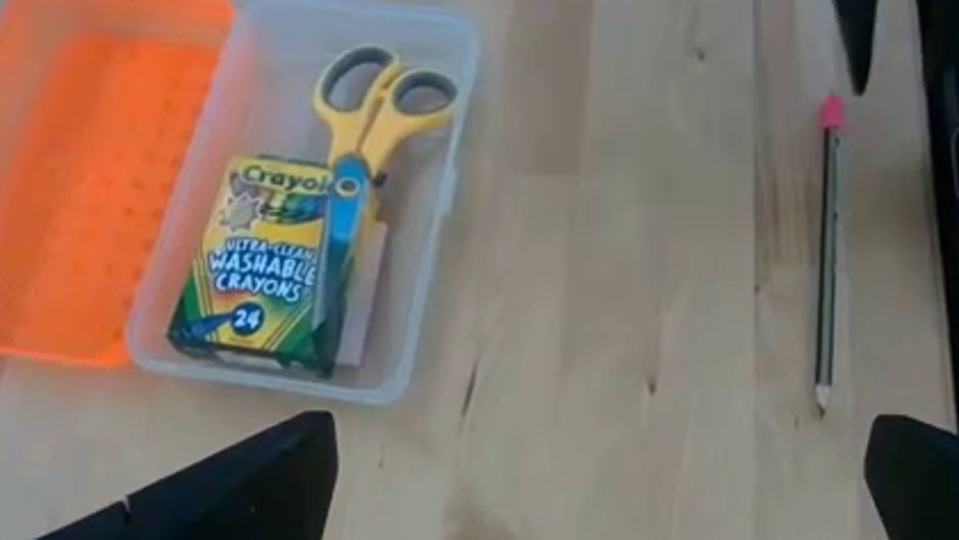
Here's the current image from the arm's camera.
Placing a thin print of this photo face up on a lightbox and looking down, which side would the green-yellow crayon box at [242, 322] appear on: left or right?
left
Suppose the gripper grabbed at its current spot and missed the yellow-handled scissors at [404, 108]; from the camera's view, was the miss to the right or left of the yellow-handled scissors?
right
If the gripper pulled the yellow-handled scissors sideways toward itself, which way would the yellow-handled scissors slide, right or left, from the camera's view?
right
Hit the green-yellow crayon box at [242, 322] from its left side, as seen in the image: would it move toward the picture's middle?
yes
